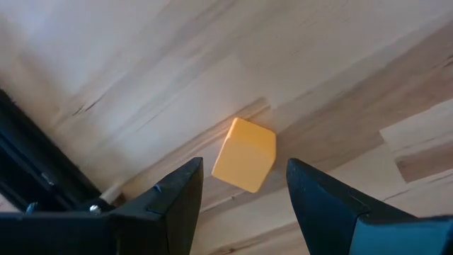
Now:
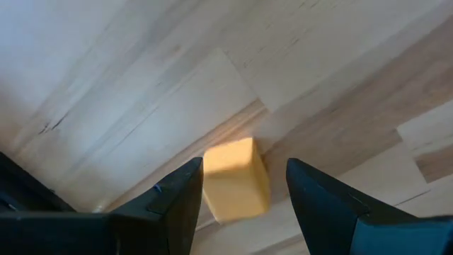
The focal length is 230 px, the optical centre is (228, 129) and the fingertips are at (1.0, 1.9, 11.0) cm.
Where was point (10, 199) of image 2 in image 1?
[44, 169]
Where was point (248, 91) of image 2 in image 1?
[254, 90]
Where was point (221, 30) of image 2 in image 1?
[236, 38]
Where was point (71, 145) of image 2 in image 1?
[100, 126]
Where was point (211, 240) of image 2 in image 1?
[215, 220]
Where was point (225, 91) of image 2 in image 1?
[235, 89]
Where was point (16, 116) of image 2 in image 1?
[56, 98]
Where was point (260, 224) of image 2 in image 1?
[261, 208]
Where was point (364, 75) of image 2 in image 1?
[355, 82]
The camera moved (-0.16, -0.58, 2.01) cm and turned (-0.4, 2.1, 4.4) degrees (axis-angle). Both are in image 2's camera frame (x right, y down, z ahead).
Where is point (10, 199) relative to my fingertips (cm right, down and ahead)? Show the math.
Same point in image 1: (44, 169)
Lens distortion: small
With the camera's turn undone = (44, 169) rotated by (0.4, -2.1, -4.4) degrees = (34, 183)
Parallax in x = 34 − 10 = 24 px
Pixels from centre = 34 − 228 = -194 px
Depth = (focal length × move right − pixels from centre × move ahead) / parallax = (230 × (-0.16) − (-194) × 2.01) / 24 = (-36.8 − (-389.94)) / 24 = 353.14 / 24 = 14.7 cm
Right of the camera = (x − centre x) × depth / focal length = (10 − 228) × 14.7 / 230 = -13.9 cm
Down from the camera = (y − centre y) × depth / focal length = (199 − 129) × 14.7 / 230 = 4.5 cm
Offset = (right, down, depth) − fingertips = (-13.9, 4.5, 14.7) − (1.0, 1.9, 11.0) = (-14.9, 2.6, 3.7) cm
Between the fingers? no
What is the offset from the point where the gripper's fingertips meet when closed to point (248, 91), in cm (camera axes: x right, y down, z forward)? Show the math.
Same point in image 1: (254, 90)
Lens distortion: small
With the camera's turn undone = (254, 90) rotated by (0.4, -2.1, -4.4) degrees = (242, 87)
Parallax in x = 242 − 248 = -6 px, too small to triangulate
Estimated depth ≈ 11.3 cm
Right of the camera = (x − centre x) × depth / focal length = (248 − 228) × 11.3 / 230 = 1.0 cm
Down from the camera = (y − centre y) × depth / focal length = (91 − 129) × 11.3 / 230 = -1.9 cm
Offset = (right, down, depth) − fingertips = (1.0, -1.9, 11.3) − (1.0, 1.9, 11.0) = (0.0, -3.8, 0.3) cm
Between the fingers? no
